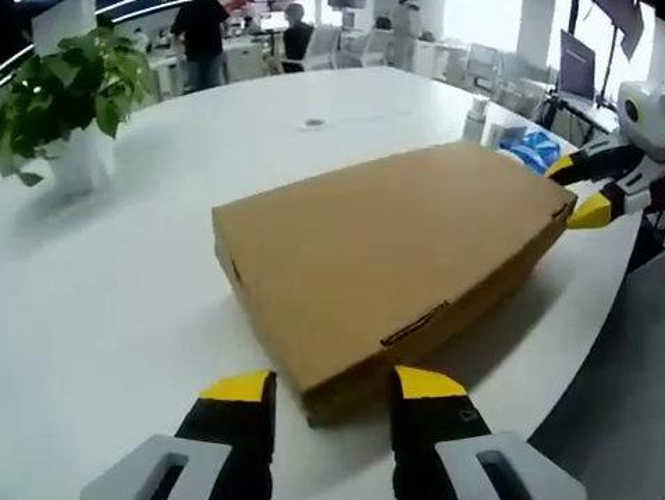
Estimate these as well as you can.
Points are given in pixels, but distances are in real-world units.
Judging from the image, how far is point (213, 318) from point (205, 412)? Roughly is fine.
0.18 metres
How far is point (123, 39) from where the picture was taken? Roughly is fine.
0.34 metres
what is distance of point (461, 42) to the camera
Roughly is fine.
3.84 metres
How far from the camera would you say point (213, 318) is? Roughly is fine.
0.24 metres
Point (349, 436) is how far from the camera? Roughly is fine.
0.17 metres
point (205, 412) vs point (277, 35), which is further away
point (277, 35)
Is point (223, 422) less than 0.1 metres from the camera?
yep
